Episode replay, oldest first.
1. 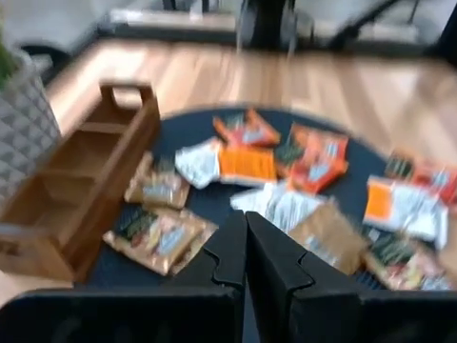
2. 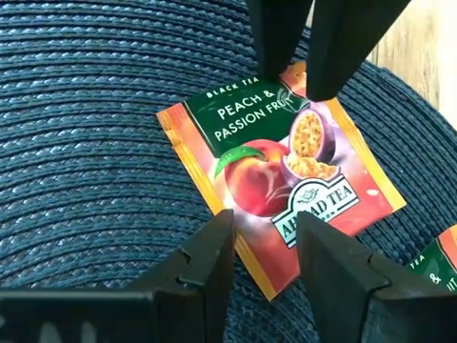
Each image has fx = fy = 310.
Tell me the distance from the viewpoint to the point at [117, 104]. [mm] Approximately 103 mm
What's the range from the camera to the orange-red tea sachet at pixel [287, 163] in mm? Approximately 108 mm
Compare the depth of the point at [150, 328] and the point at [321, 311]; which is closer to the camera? The point at [150, 328]
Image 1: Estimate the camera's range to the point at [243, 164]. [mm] Approximately 364 mm
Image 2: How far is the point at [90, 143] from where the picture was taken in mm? Approximately 99 mm
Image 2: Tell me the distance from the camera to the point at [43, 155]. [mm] Approximately 96 mm
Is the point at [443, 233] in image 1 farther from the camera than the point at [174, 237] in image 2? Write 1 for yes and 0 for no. 1
